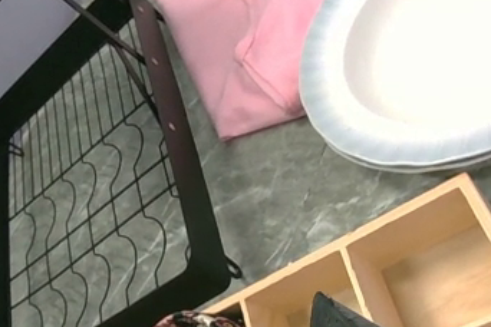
From the camera, how far is the white plate located at (463, 33) (inches)? Leave out the unit.
Answer:
14.6
need to line the fingers up with the white plate located at (463, 33), which way, left or right?
Answer:
right
